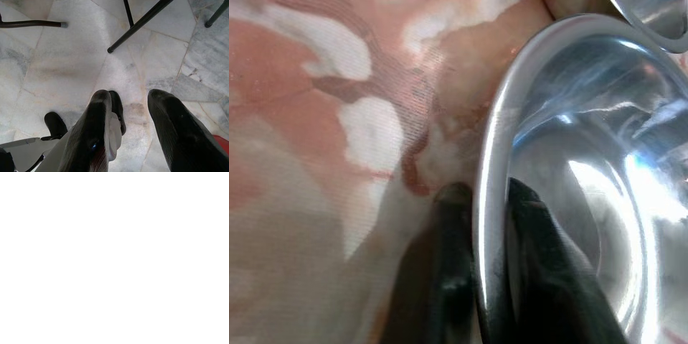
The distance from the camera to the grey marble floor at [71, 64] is 26 inches.
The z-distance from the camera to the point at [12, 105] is 27 inches.
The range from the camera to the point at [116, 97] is 25 inches.
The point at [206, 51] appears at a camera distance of 25 inches.
